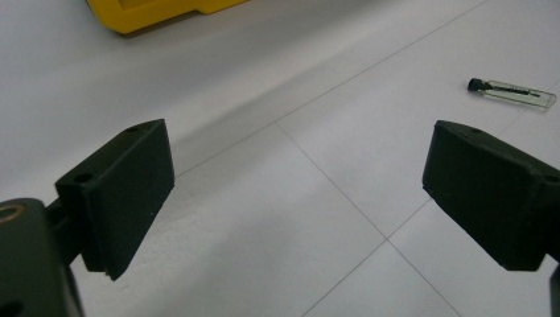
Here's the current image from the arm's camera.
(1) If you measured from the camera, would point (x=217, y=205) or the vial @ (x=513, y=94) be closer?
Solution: Point (x=217, y=205)
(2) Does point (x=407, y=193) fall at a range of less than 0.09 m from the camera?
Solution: No
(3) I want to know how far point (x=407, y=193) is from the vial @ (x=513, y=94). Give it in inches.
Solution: Around 4.6 in
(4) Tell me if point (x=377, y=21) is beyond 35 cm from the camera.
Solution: No
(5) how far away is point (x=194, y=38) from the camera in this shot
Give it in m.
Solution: Around 0.222 m
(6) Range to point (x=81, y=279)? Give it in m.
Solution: Around 0.125 m
